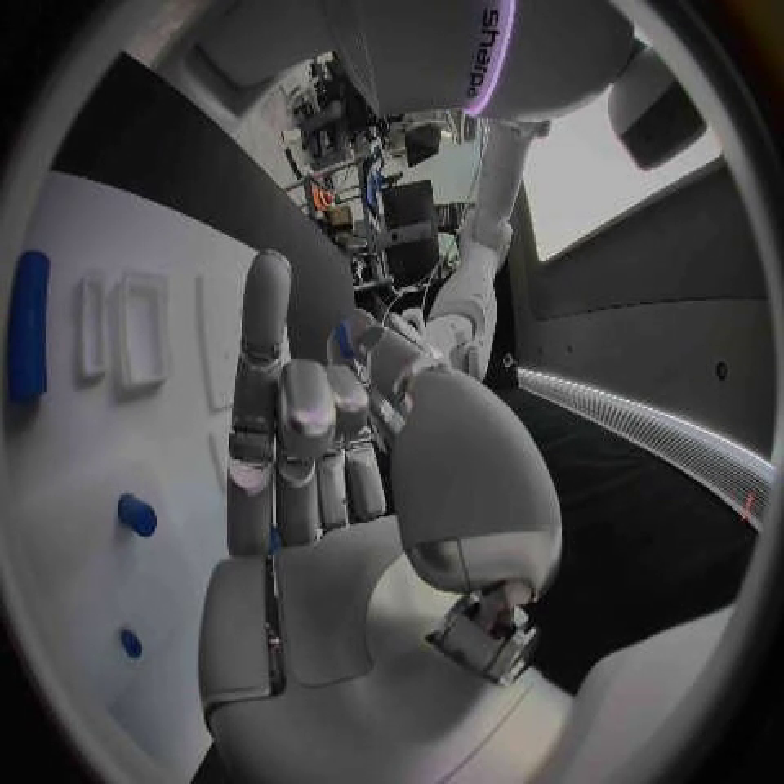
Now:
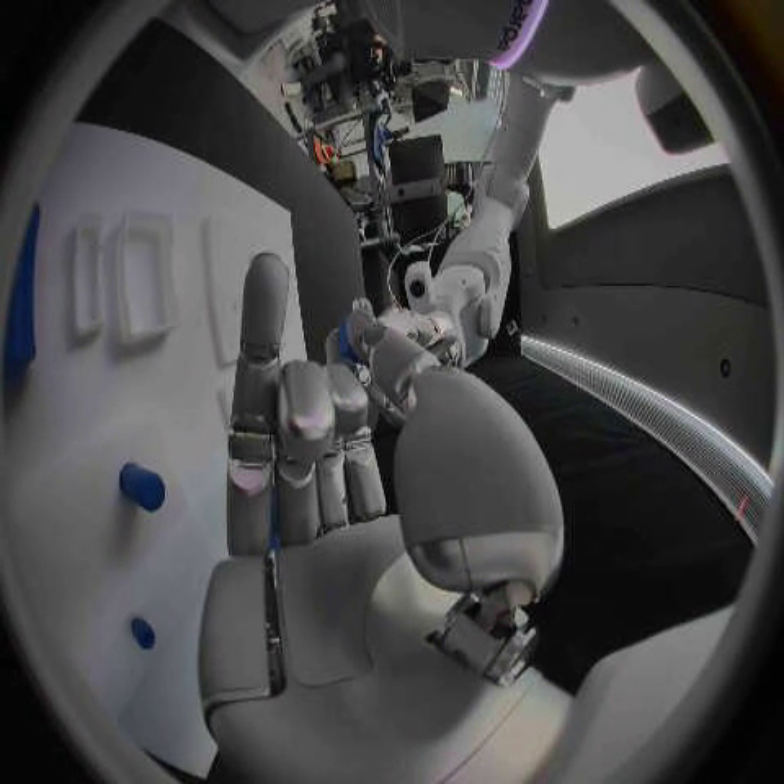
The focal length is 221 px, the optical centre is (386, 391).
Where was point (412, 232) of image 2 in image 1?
[405, 278]
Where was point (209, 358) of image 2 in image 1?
[201, 404]
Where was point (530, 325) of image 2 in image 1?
[525, 359]
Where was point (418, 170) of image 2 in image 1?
[410, 215]
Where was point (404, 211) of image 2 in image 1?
[397, 255]
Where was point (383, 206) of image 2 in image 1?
[377, 251]
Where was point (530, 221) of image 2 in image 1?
[520, 255]
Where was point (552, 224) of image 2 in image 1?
[542, 257]
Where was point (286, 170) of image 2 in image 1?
[278, 224]
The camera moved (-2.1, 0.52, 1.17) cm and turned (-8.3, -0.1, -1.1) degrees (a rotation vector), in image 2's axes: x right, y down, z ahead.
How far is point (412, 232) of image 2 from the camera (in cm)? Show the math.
Match in image 1: (405, 278)
Lens distortion: too large to triangulate
Estimated depth ~ 124.0 cm
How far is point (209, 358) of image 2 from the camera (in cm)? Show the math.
Match in image 1: (201, 404)
Lens distortion: too large to triangulate
Estimated depth ~ 15.3 cm
